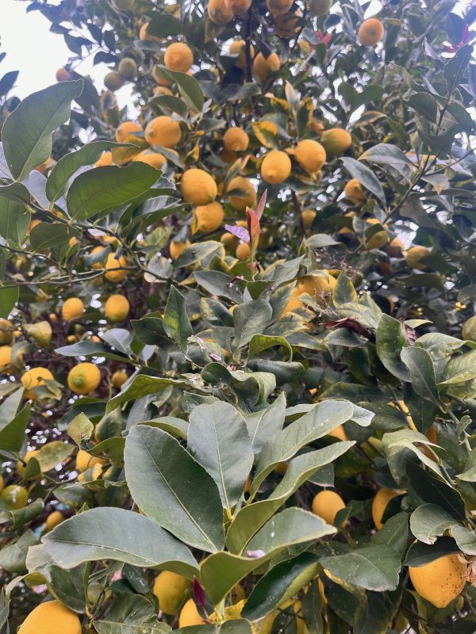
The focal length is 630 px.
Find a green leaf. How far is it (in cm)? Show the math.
Pixel: (117, 541)
Edge pixels: (47, 533), (190, 552)
Apparent size = √((190 - 47)² + (552 - 533)²) = 144 px
Real size ≈ 10.7 cm
Depth = focal length × real size / apparent size = 630 × 10.7 / 144 = 46.8 cm
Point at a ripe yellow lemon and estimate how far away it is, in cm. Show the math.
Pixel: (439, 579)
Edge pixels: (415, 589), (466, 569)
Apparent size = √((466 - 415)² + (589 - 569)²) = 55 px
Real size ≈ 5.9 cm
Depth = focal length × real size / apparent size = 630 × 5.9 / 55 = 67.6 cm
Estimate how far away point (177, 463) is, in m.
0.521
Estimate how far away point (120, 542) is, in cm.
46.3
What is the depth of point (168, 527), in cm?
49.0
